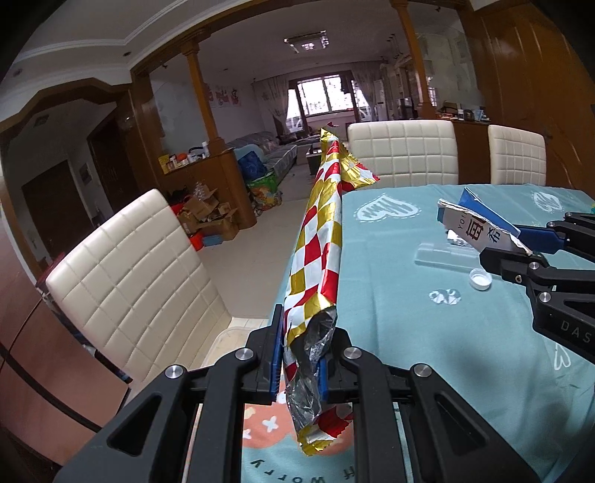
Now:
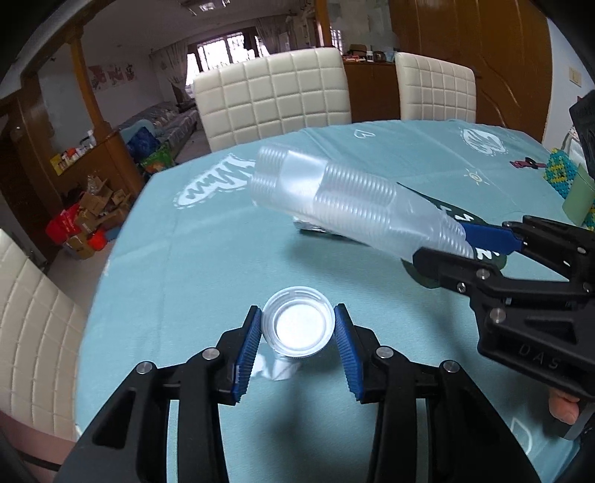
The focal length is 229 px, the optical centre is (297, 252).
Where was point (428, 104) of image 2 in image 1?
[511, 169]
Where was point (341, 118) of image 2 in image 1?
[452, 179]
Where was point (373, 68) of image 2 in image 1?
[464, 127]
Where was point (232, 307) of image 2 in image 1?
[421, 274]
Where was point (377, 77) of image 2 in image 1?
[467, 136]
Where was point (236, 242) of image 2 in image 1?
[414, 246]
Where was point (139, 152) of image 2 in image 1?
[246, 173]
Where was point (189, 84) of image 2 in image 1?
[289, 118]
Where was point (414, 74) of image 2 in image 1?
[501, 144]
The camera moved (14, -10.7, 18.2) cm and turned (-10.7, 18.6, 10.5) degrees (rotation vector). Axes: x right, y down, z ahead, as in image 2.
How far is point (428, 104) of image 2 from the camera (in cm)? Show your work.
Same point in image 1: (511, 169)
Lens distortion: too large to triangulate
Estimated depth ≈ 55.9 cm
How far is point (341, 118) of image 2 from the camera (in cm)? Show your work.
Same point in image 1: (452, 179)
Lens distortion: too large to triangulate
Estimated depth ≈ 54.4 cm
